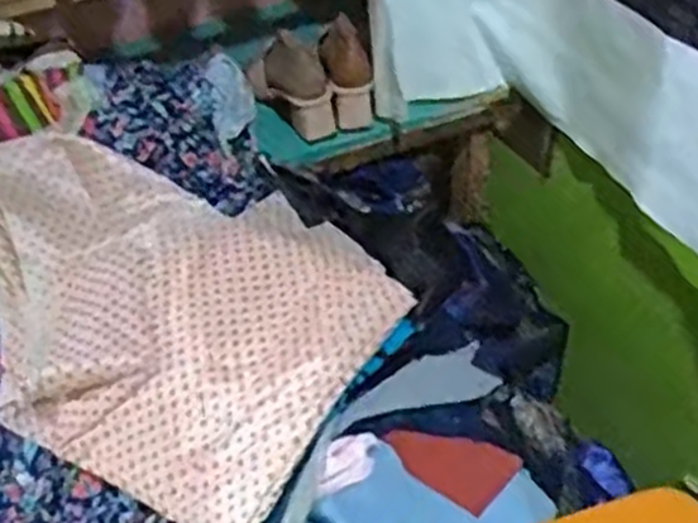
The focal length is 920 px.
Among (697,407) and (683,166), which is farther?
(697,407)

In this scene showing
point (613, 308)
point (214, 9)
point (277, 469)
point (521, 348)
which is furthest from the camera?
point (214, 9)

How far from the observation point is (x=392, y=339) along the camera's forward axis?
3.015 feet

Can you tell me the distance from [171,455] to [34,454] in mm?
182

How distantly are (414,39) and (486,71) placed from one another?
11.2 cm

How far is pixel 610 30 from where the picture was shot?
3.327 feet

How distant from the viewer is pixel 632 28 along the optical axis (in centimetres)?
98.8

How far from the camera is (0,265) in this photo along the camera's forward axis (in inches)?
40.18

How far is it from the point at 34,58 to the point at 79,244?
0.342m

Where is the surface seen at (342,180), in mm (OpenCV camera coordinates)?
(-9, -109, 1222)

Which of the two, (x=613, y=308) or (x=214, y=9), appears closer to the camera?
(x=613, y=308)

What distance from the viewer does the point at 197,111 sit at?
1046 mm

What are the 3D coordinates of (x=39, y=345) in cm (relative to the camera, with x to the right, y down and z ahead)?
(-32.1, 8.7, 95.0)

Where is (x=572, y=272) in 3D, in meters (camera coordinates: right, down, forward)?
(0.302, 0.014, 1.255)

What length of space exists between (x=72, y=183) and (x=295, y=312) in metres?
0.278

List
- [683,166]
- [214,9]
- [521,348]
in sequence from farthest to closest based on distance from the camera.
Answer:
[214,9]
[521,348]
[683,166]

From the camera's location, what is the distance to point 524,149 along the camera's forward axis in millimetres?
1263

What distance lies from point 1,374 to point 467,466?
51.6cm

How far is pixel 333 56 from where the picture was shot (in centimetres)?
115.5

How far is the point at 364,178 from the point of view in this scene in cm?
123.9

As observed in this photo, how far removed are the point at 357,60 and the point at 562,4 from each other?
0.255 meters

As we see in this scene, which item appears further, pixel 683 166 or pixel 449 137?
pixel 449 137

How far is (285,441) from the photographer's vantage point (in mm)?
826
